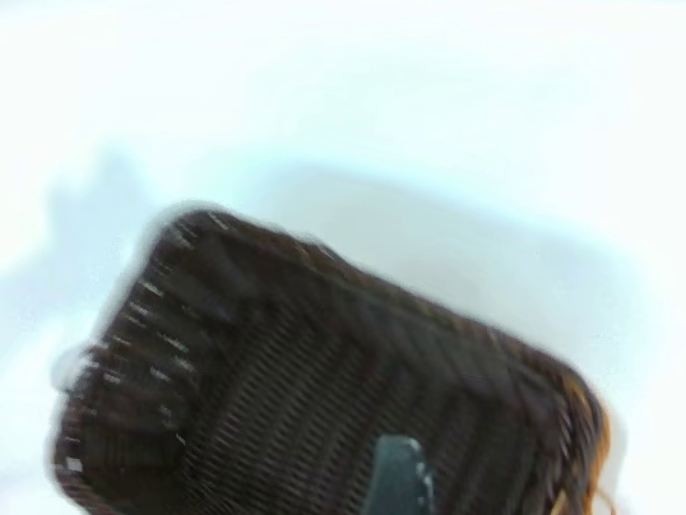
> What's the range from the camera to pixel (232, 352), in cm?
53.7 centimetres.
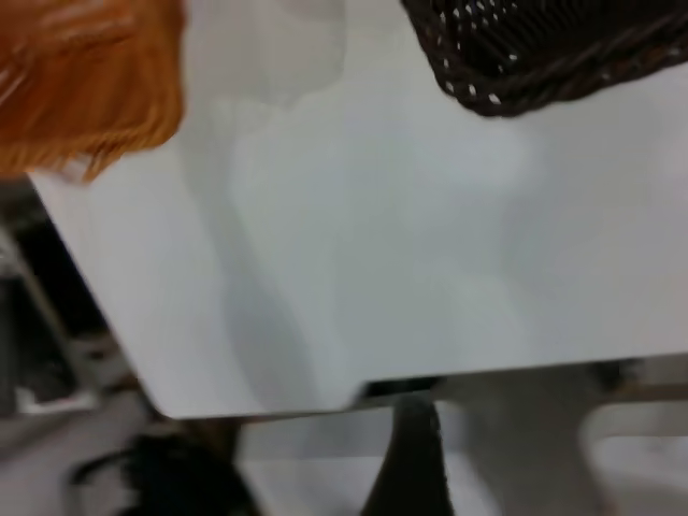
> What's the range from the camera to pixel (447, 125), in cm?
35.6 centimetres.
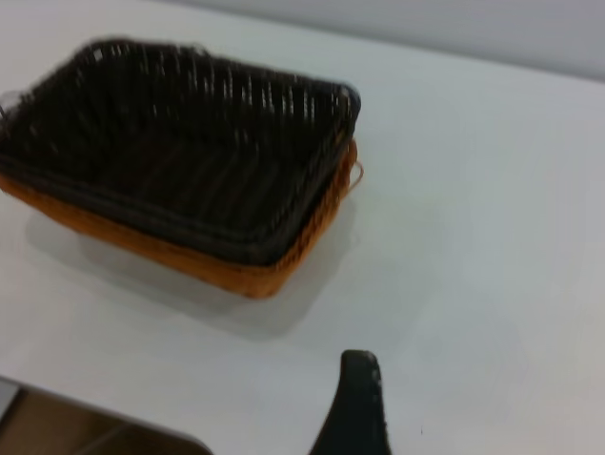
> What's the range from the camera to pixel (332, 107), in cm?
49.7 centimetres.
